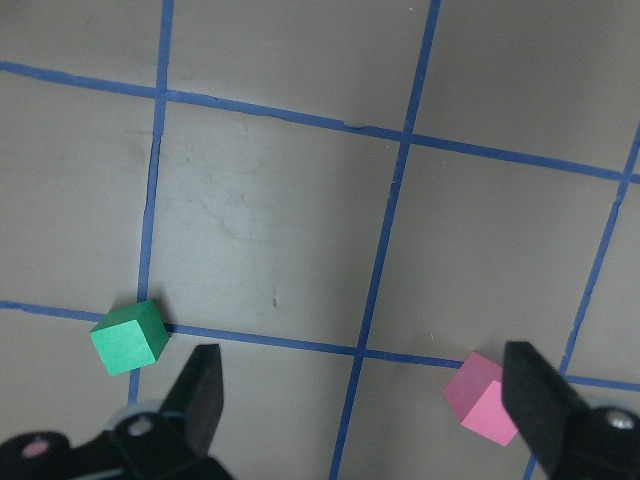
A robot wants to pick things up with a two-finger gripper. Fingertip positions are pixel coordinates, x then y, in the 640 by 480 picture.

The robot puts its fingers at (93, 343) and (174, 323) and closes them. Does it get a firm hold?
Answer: Yes

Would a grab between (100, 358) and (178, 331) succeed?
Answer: Yes

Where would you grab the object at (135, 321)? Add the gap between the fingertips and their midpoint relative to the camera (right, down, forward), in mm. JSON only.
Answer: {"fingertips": [[97, 314], [167, 352]], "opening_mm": 78, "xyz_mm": [-198, 97, 474]}

